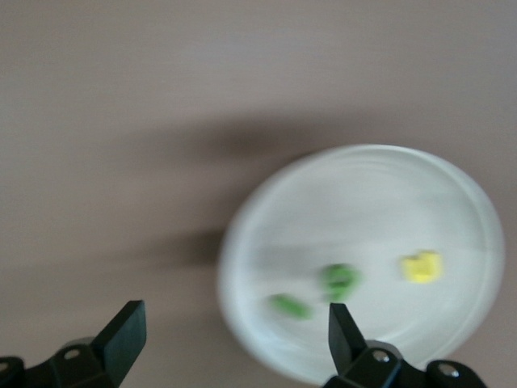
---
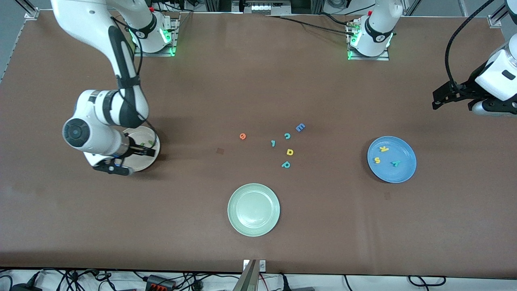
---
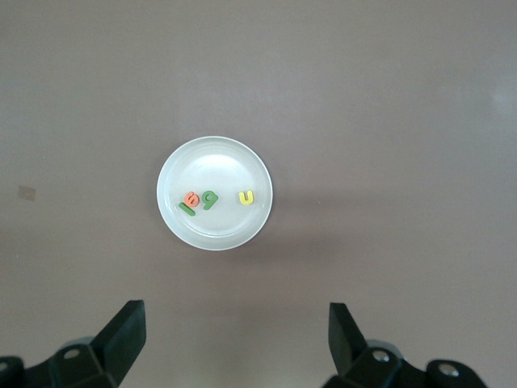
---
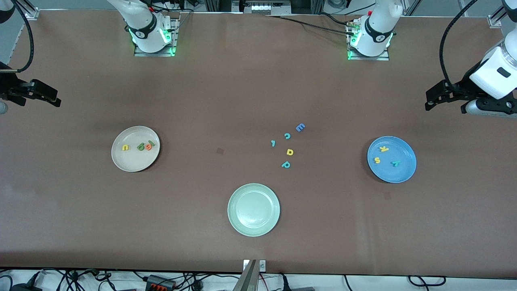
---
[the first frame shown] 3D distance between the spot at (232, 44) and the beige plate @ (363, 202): 0.14 m
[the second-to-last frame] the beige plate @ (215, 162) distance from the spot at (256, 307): 0.28 m
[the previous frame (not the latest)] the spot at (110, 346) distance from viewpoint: 0.12 m
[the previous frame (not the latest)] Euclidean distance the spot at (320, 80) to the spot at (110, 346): 0.50 m
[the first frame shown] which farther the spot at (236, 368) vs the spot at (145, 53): The spot at (236, 368)
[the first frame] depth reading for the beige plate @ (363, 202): 0.23 m
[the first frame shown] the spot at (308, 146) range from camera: 0.22 m
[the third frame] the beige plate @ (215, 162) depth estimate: 0.54 m
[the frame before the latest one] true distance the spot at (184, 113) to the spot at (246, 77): 0.12 m
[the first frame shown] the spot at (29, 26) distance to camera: 0.20 m
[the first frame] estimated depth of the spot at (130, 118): 0.22 m
